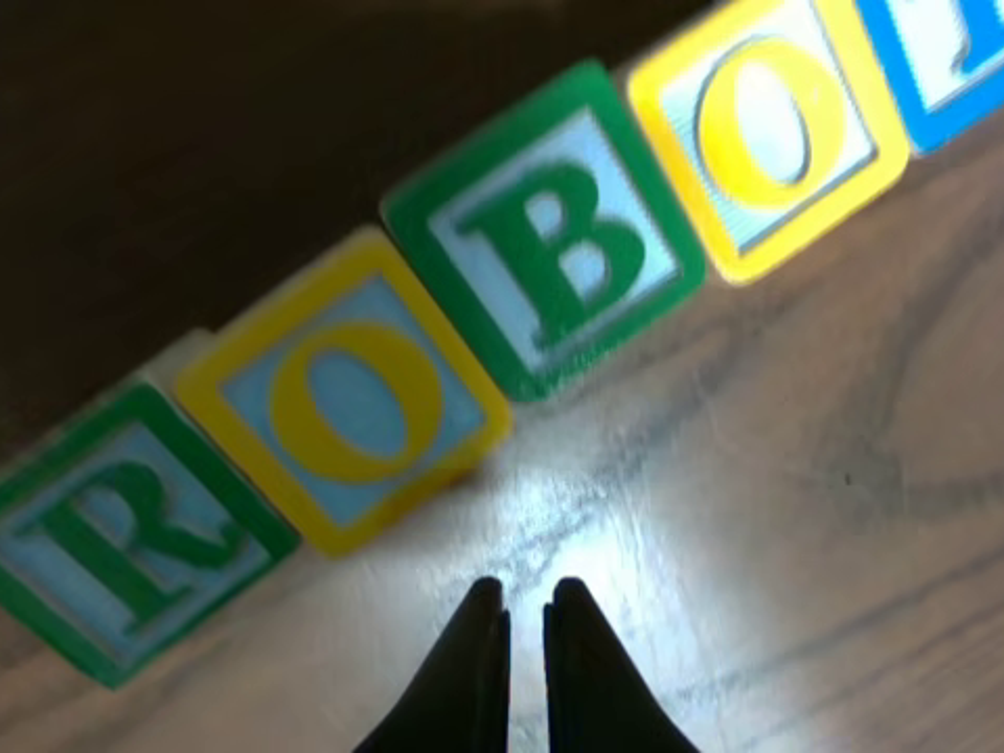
What's the distance from my viewpoint to the green block at (120, 534)? In m, please. Format: JSON
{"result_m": 0.077}
From this vantage point, how far off is the yellow block at (406, 396)? In m, please. Format: JSON
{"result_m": 0.081}
Does the yellow block at (406, 396) surpass 0.01 m in width? Format: JSON
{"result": true}
Grasp planning: width of the green block at (120, 534)? In m, please. Format: JSON
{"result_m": 0.029}
